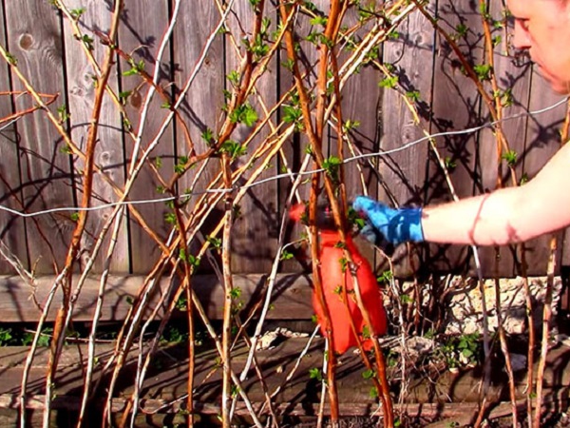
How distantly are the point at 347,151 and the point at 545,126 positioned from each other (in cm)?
84

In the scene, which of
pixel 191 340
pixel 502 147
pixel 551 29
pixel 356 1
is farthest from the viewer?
pixel 502 147

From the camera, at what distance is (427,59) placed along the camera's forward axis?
121 inches

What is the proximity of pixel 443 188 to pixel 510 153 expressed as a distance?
63 cm

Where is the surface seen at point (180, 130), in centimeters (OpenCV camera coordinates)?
(-43, -34, 313)

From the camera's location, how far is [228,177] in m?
2.06

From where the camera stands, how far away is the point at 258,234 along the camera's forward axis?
10.8 feet

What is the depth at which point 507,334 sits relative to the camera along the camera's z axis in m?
3.43

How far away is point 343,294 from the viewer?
7.19 ft

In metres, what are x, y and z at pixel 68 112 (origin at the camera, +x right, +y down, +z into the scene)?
(-0.87, -0.41, 3.11)

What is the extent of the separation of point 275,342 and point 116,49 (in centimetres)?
180

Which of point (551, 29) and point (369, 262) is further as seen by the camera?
point (369, 262)

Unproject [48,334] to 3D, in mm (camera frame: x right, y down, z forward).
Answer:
(-1032, 526, 3358)

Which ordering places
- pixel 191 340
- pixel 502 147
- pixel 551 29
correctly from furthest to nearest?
pixel 502 147, pixel 191 340, pixel 551 29

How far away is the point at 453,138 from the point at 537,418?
1158mm

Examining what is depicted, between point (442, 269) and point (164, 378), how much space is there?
1.28 m

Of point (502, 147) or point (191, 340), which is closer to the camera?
point (191, 340)

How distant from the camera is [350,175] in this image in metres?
3.23

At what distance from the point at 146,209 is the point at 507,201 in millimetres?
1700

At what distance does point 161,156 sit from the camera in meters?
3.15

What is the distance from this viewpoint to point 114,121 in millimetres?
3122

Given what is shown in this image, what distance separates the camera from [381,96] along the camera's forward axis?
312 centimetres
